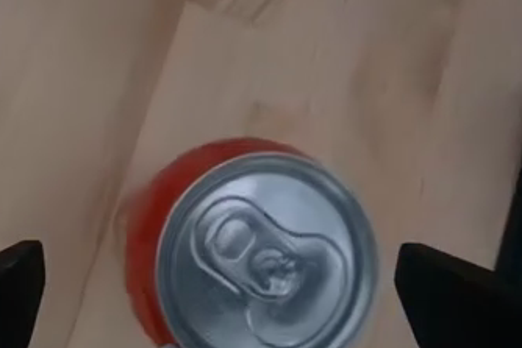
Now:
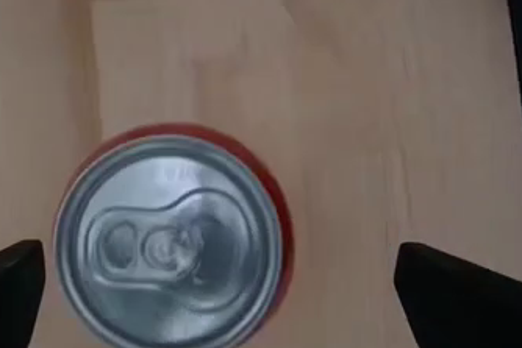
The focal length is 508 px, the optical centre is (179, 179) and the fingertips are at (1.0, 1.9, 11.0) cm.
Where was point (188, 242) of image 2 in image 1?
[291, 274]
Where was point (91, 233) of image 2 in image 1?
[215, 207]
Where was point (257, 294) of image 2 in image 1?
out of view
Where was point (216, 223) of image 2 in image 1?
[320, 273]
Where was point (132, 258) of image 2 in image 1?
[235, 254]
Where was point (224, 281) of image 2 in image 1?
[290, 323]
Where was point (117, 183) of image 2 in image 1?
[260, 182]
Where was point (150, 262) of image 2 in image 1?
[250, 269]
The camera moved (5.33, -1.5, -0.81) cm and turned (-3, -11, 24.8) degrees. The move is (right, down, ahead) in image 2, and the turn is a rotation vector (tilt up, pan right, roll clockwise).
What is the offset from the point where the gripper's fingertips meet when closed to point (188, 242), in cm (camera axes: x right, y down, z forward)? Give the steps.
In image 1: (291, 274)
Lens distortion: small
Corrected for the turn = (291, 274) rotated by (3, 11, -24.8) degrees = (422, 172)
Shift in x = 422 - 188 = 234 px
Pixels from centre = 422 - 179 = 243 px
Depth = (focal length · move right - pixels from centre · move ahead) / shift = (508 · 5.33 - 243 · (-0.81)) / 234 = (2707.64 - (-196.83)) / 234 = 2904.47 / 234 = 12.4 cm
Right of the camera = (x - centre x) · depth / focal length = (188 - 179) · 12.4 / 508 = 0.2 cm
Down from the camera = (y - centre y) · depth / focal length = (242 - 179) · 12.4 / 508 = 1.5 cm
Offset = (right, down, depth) - fingertips = (0.2, 1.5, 12.4) - (1.0, 1.9, 11.0) = (-0.8, -0.4, 1.4) cm
Between the fingers? maybe
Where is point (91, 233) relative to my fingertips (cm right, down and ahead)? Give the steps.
In image 1: (215, 207)
Lens distortion: small
Corrected for the turn = (215, 207) rotated by (3, 11, -24.8) degrees = (316, 142)
Shift in x = 316 - 91 = 225 px
Pixels from centre = 316 - 179 = 137 px
Depth = (focal length · move right - pixels from centre · move ahead) / shift = (508 · 5.33 - 137 · (-0.81)) / 225 = (2707.64 - (-110.97)) / 225 = 2818.61 / 225 = 12.5 cm
Right of the camera = (x - centre x) · depth / focal length = (91 - 179) · 12.5 / 508 = -2.2 cm
Down from the camera = (y - centre y) · depth / focal length = (233 - 179) · 12.5 / 508 = 1.3 cm
Offset = (right, down, depth) - fingertips = (-2.2, 1.3, 12.5) - (1.0, 1.9, 11.0) = (-3.2, -0.6, 1.5) cm
Between the fingers? no
